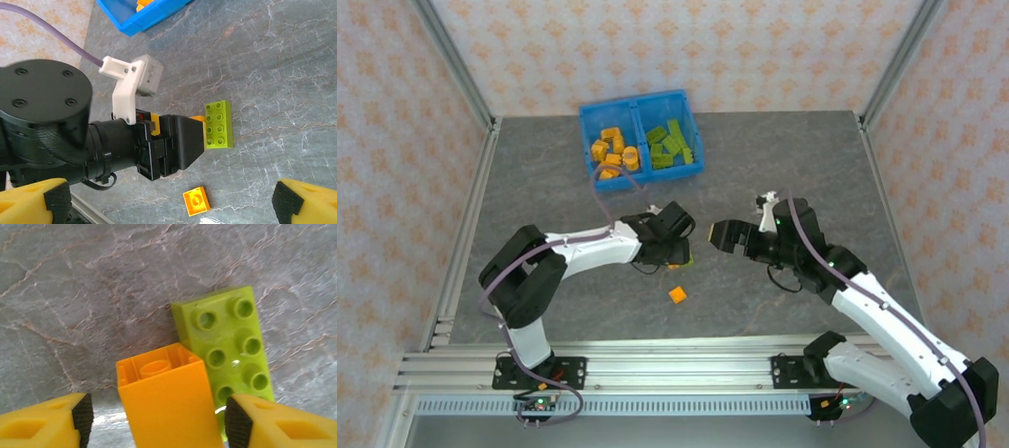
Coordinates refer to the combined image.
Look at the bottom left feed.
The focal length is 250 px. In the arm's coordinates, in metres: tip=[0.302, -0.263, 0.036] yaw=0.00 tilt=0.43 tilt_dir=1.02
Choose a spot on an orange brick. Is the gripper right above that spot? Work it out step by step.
Orange brick: at (168, 407)
Going straight down, the gripper lands at: (159, 405)
Gap right in the picture ≈ 0.002 m
Gap up in the picture ≈ 0.002 m
Picture right, in the arm's axes = (cos(yaw), sin(yaw)) = (cos(0.00), sin(0.00)) = (1.000, 0.000)
Picture up, in the arm's axes = (-sin(yaw), cos(yaw)) = (0.000, 1.000)
Move = gap right × picture right + gap up × picture up = 0.002 × (1.000, 0.000) + 0.002 × (0.000, 1.000) = (0.002, 0.002) m
New position = tip + move = (0.302, -0.263) + (0.002, 0.002) = (0.304, -0.261) m
Length of the move = √(0.002² + 0.002²) = 0.003 m
Lined up (within 0.02 m)? 0.003 < 0.02, so yes
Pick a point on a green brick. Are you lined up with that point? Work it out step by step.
Green brick: at (231, 352)
Going straight down, the gripper lands at: (159, 405)
Gap right in the picture ≈ 0.032 m
Gap up in the picture ≈ 0.017 m
Picture right, in the arm's axes = (cos(yaw), sin(yaw)) = (cos(0.00), sin(0.00)) = (1.000, 0.000)
Picture up, in the arm's axes = (-sin(yaw), cos(yaw)) = (0.000, 1.000)
Move = gap right × picture right + gap up × picture up = 0.032 × (1.000, 0.000) + 0.017 × (0.000, 1.000) = (0.032, 0.017) m
New position = tip + move = (0.302, -0.263) + (0.032, 0.017) = (0.334, -0.246) m
Length of the move = √(0.032² + 0.017²) = 0.036 m
Lined up (within 0.02 m)? 0.036 ≥ 0.02, so no
